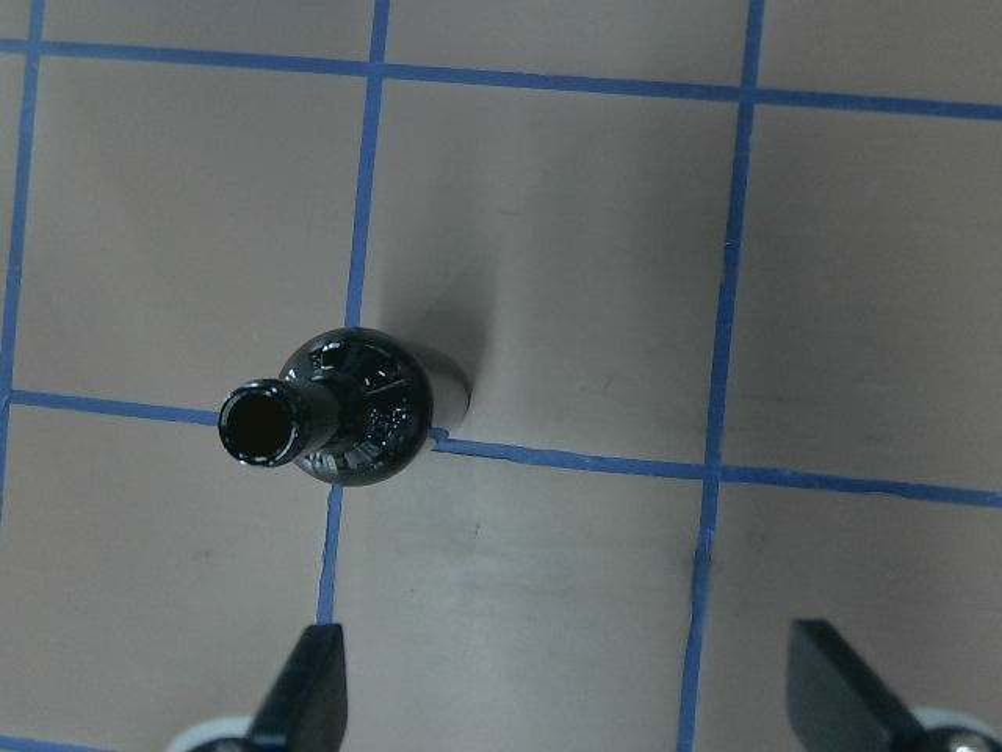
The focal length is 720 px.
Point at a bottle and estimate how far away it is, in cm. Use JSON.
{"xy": [349, 411], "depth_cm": 28.1}
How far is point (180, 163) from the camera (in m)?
0.484
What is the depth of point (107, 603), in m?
0.492
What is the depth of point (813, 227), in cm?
45.6
